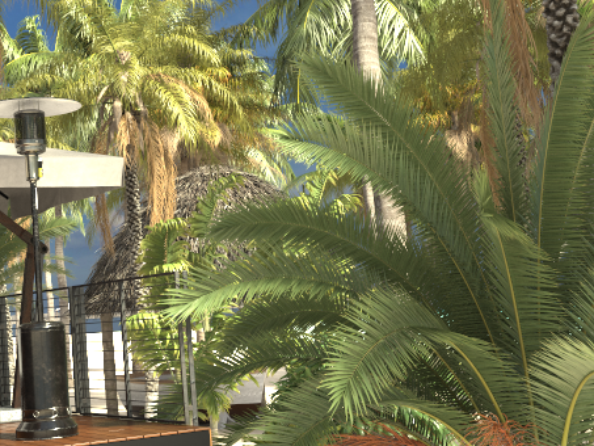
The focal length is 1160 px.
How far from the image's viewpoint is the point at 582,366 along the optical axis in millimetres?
6986

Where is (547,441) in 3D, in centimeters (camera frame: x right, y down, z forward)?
(169, 148, 822)

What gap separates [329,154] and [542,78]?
742 inches

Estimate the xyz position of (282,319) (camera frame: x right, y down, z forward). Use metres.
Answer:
(-0.12, 0.77, 9.45)

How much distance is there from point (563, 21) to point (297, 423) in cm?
514

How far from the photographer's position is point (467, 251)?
846 cm

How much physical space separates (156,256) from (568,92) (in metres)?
10.7

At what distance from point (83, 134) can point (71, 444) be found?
117ft

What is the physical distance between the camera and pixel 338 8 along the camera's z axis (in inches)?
1236

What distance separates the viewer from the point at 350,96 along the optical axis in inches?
338

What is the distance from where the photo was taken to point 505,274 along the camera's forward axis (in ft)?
24.8

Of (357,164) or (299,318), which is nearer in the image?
(357,164)

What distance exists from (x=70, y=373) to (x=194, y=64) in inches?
766

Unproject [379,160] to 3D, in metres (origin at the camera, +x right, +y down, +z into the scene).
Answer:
(0.54, -0.41, 7.70)

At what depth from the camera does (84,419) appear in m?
8.54

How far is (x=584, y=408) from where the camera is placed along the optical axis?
7.53 meters

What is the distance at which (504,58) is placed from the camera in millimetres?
8250

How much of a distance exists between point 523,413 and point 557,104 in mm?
2277

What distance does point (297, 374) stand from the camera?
14.5m
